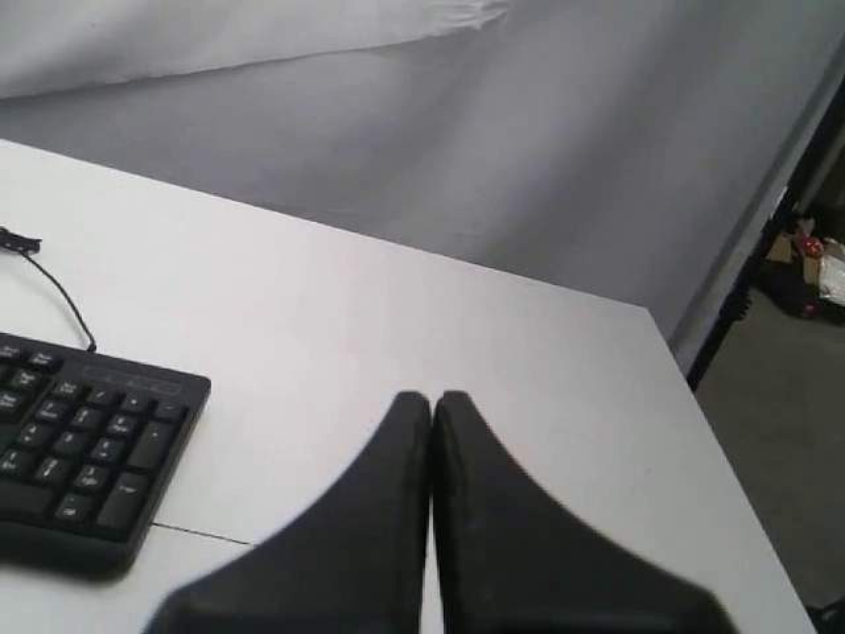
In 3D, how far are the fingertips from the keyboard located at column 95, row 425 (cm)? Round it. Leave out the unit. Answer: 30
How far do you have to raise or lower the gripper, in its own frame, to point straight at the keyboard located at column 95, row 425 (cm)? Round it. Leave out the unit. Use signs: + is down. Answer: 12
